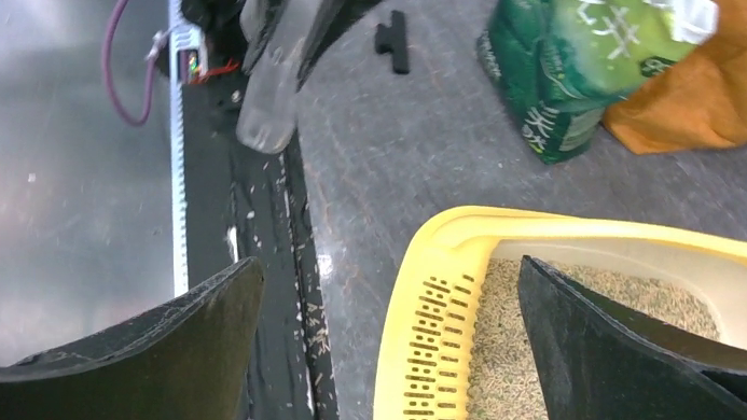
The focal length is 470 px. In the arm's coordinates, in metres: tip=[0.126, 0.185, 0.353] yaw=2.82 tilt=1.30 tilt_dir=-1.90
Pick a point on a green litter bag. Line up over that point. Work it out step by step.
Green litter bag: pixel (602, 16)
Going straight down, the gripper lands at: (381, 359)
Offset right in the picture ≈ 0.188 m
Offset up in the picture ≈ 0.272 m
Picture right, in the arm's axes = (cos(yaw), sin(yaw)) = (cos(2.82), sin(2.82)) = (-0.949, 0.316)
Picture up, in the arm's axes = (-sin(yaw), cos(yaw)) = (-0.316, -0.949)
Move = offset right × picture right + offset up × picture up = 0.188 × (-0.949, 0.316) + 0.272 × (-0.316, -0.949) = (-0.264, -0.199) m
New position = tip + move = (0.126, 0.185) + (-0.264, -0.199) = (-0.138, -0.014) m
Distance to move = √((-0.264)² + (-0.199)²) = 0.331 m
Lined up before moving (within 0.02 m)? 0.331 ≥ 0.02, so no
